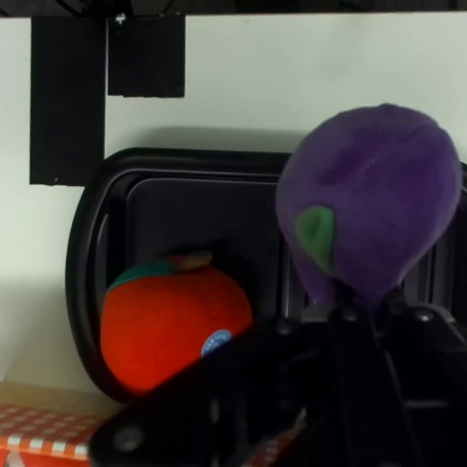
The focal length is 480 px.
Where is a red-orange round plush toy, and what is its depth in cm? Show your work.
Position in the image: (168, 324)
Edge pixels: (102, 353), (226, 274)
Size in the image = √((226 - 102)² + (353 - 274)²) = 147 px
True size ≈ 7.8 cm
Depth = focal length × true size / size in the image = 480 × 7.8 / 147 = 25.5 cm
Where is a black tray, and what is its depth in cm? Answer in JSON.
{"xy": [75, 272], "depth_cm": 29.0}
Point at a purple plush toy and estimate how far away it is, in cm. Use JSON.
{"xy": [373, 188], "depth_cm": 13.9}
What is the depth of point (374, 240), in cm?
13.9
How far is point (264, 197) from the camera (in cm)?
29.8
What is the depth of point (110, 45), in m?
0.301
